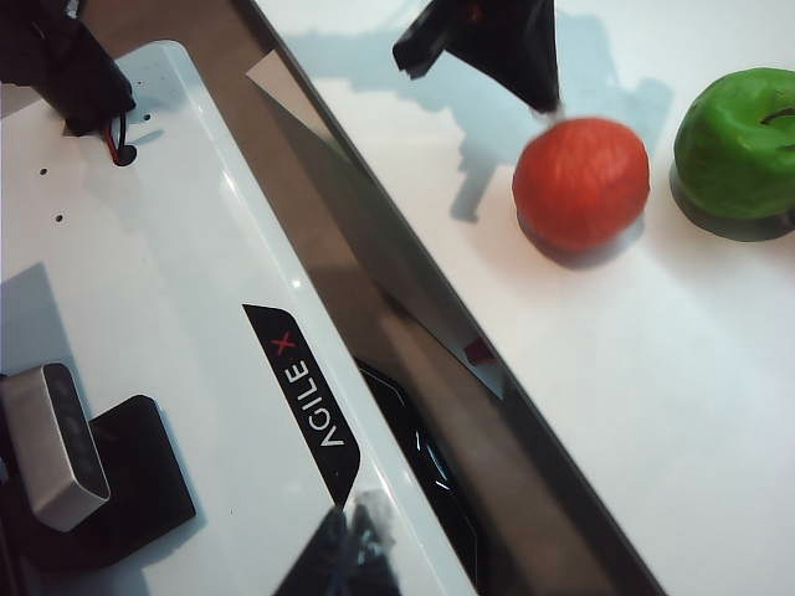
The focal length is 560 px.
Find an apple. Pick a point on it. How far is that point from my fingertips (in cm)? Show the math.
Where the fingertips would meet: pixel (351, 515), depth: about 9.6 cm
Apple: pixel (580, 176), depth: about 29.3 cm
Forward = object depth - fingertip depth = 29.3 - 9.6 = 19.7 cm
Right of the fingertips: about 10.0 cm
Down from the fingertips: about -9.9 cm
Straight-line distance = sqrt(forward^2 + right^2 + down^2) = sqrt(19.7^2 + 10.0^2 + (-9.9)^2) = 24.2 cm
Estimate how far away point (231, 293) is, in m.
0.385
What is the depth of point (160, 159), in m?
0.436
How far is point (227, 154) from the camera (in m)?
0.433
